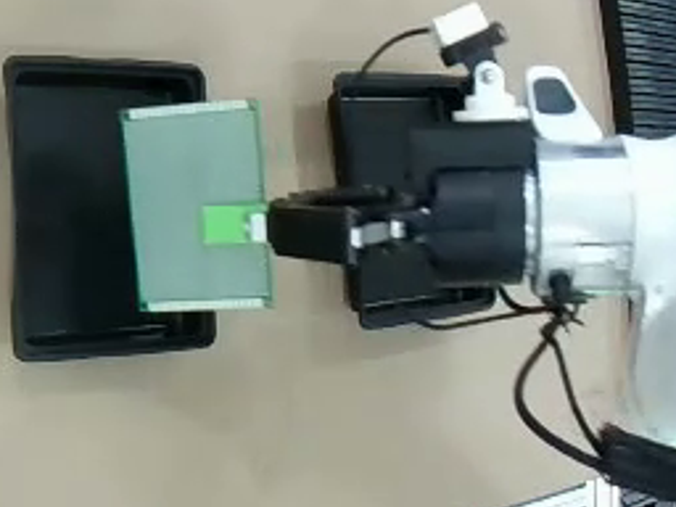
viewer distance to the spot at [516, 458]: 82.5 centimetres
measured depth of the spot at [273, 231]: 50.2 centimetres
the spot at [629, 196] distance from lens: 47.2 centimetres
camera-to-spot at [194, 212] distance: 53.5 centimetres
